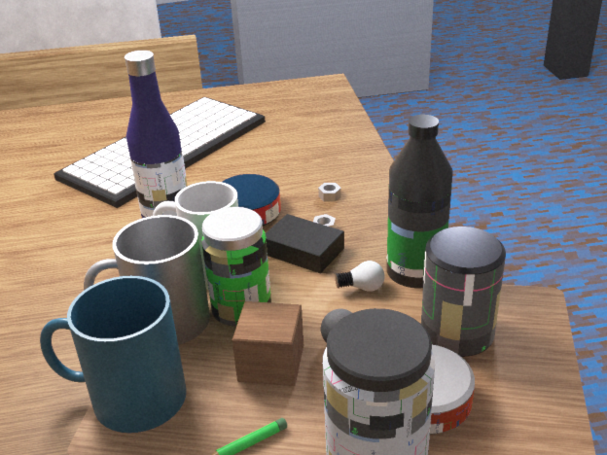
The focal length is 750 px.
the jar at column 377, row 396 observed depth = 53.3 cm
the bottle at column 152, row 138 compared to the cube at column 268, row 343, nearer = the cube
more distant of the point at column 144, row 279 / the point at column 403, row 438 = the point at column 144, row 279
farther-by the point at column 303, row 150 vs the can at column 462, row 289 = 41.8 cm
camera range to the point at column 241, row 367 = 70.9 cm
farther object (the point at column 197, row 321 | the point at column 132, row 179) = the point at column 132, row 179
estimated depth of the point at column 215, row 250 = 73.5 cm
